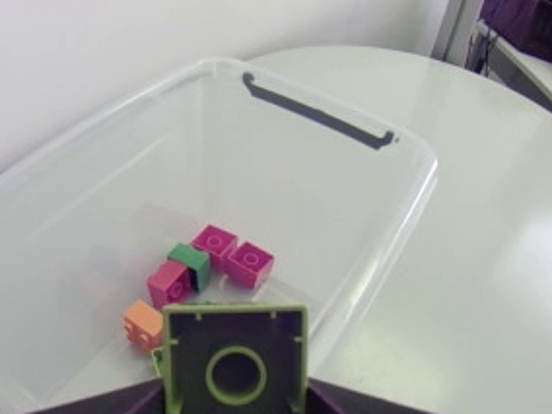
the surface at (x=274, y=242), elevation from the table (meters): 0.026
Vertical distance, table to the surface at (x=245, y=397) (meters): 0.223
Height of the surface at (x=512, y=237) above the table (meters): 0.000
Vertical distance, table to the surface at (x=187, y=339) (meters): 0.229
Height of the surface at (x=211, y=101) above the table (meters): 0.145
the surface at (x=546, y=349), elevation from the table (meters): 0.000
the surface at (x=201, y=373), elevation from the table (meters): 0.225
